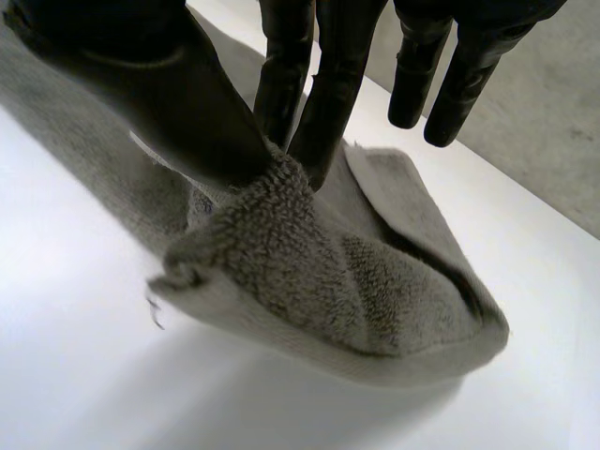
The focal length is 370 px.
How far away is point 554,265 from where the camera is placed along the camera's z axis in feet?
1.440

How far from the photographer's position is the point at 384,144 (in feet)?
1.639

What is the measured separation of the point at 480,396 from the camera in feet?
0.858

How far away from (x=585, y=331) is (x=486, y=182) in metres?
0.263

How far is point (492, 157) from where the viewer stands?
63.3cm

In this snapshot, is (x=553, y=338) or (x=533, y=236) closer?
(x=553, y=338)

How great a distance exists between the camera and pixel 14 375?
195 mm

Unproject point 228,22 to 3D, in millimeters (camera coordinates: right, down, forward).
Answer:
(-113, -330, 606)

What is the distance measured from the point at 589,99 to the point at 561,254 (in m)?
0.245

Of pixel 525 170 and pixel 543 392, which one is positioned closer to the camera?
pixel 543 392

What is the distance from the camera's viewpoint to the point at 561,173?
580mm

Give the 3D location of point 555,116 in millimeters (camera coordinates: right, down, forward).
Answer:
(398, -162, 563)

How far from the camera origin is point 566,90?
1.791 feet

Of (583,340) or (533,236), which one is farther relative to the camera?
(533,236)

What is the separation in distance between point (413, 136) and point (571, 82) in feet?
0.780

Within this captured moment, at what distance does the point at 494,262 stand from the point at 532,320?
6.9 centimetres

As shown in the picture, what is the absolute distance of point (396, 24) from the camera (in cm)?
66.6
